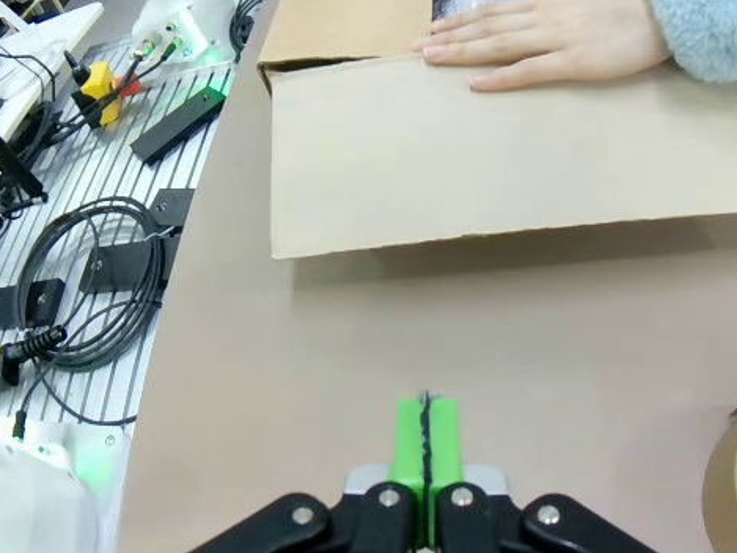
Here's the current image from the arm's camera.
Taking the surface at column 676, row 391 as the reference, how far behind it is the surface at column 690, row 249 in depth in centimetres?
Answer: 4.9 centimeters
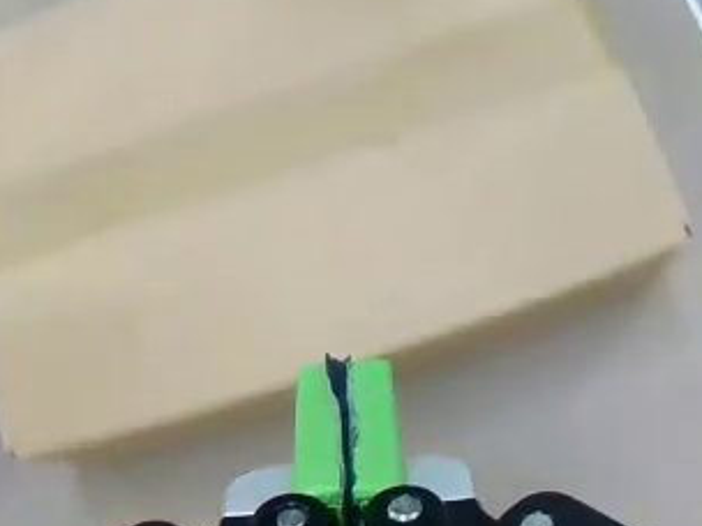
Taking the surface at column 315, row 351 as the reference, how far behind it is the surface at column 622, row 337 in depth in centimetres?
Answer: 7.8 centimeters
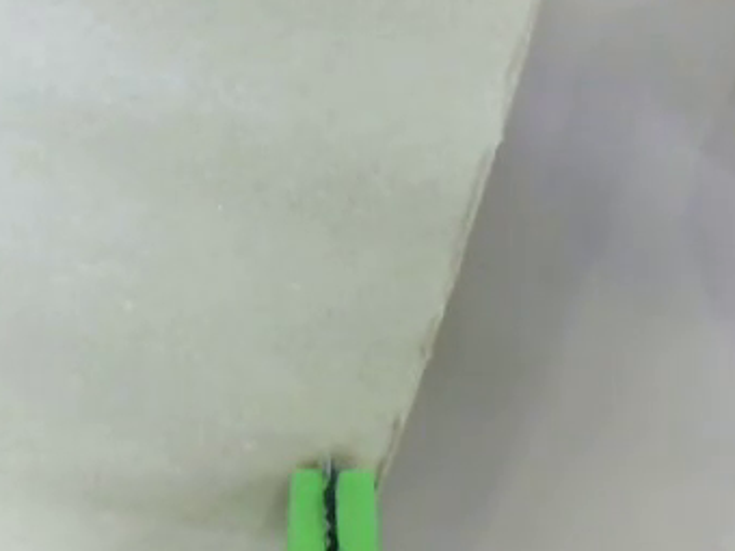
Taking the surface at column 195, row 210 as the reference, how far behind it is the surface at column 716, row 277 in depth in centimetres?
Answer: 12.6 centimeters
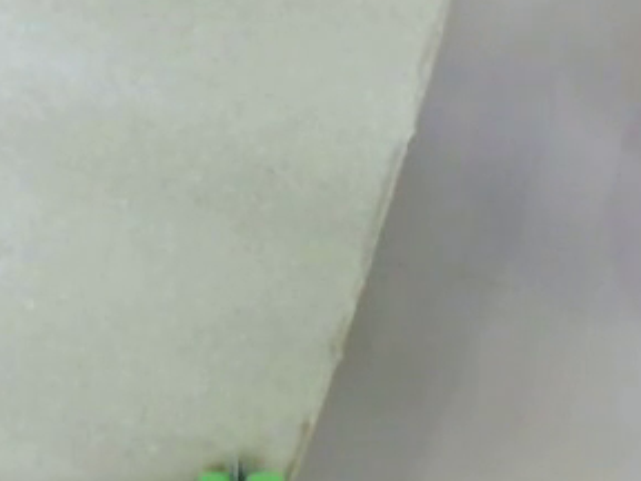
Taking the surface at column 165, row 226 as the reference, how far behind it is the surface at column 626, row 384 in depth in centimetres?
Answer: 14.4 centimeters
